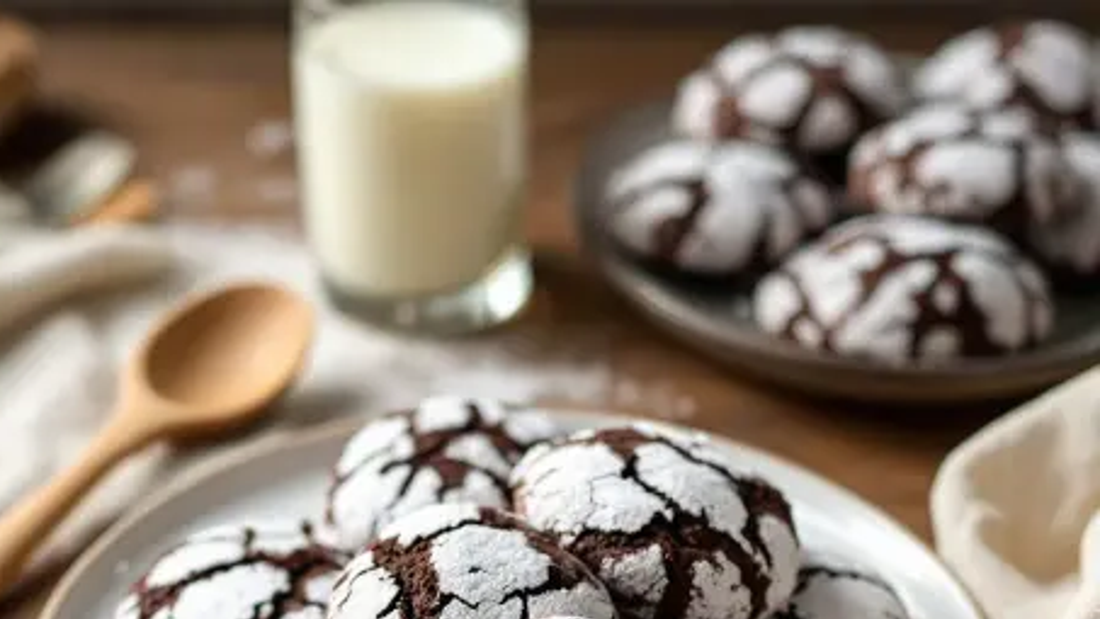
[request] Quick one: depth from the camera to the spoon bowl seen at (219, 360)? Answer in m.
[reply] 0.735 metres
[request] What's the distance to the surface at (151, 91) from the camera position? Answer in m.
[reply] 0.928 metres
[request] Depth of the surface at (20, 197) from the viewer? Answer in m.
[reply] 0.843 metres
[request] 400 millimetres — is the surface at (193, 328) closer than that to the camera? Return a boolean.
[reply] False
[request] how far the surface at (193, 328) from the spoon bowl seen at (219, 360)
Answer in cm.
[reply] 1.2 centimetres
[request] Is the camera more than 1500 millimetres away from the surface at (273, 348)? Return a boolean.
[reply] False
